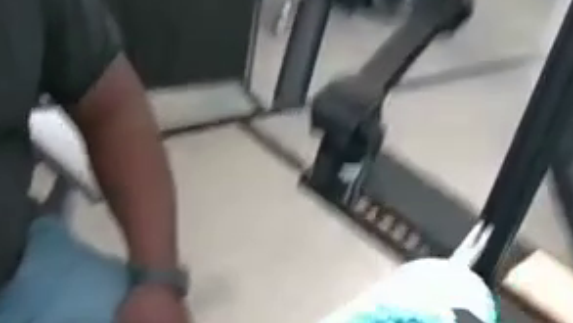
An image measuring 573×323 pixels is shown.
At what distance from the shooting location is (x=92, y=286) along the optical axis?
0.793 metres

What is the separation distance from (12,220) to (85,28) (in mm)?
225

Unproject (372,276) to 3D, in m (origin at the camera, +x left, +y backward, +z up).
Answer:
(-0.273, -1.969, -0.364)

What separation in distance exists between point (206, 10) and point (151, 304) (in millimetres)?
1872

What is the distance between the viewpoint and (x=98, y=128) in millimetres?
816

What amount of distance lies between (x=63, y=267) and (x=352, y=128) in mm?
388

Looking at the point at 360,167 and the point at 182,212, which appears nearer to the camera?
the point at 360,167

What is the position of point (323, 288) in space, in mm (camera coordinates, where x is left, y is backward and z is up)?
(-113, -1880, -381)

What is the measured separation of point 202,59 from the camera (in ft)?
8.507

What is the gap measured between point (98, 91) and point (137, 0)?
1.556 metres

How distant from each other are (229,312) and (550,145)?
1295 mm

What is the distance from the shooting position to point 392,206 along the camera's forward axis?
0.811 meters

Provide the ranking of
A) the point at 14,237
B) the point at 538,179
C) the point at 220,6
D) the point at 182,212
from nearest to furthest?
1. the point at 538,179
2. the point at 14,237
3. the point at 182,212
4. the point at 220,6

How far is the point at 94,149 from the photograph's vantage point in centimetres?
82.4

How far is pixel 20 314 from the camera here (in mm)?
750

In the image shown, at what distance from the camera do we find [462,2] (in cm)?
79.3

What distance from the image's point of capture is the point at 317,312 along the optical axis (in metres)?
1.790

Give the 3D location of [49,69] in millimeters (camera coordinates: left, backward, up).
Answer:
(257, -760, 98)

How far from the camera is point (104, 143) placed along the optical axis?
0.818 metres

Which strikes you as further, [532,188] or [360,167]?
[360,167]

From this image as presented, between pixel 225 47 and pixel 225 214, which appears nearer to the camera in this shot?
pixel 225 214

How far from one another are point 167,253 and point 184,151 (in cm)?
165.1

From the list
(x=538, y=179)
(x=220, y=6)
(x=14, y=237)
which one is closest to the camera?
(x=538, y=179)
